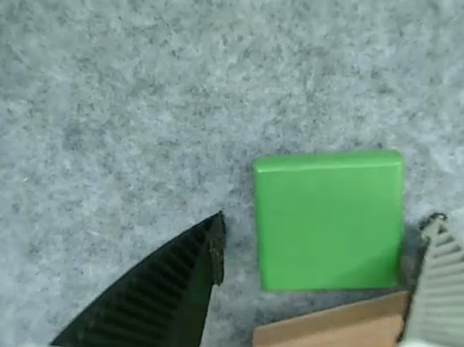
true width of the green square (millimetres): 35
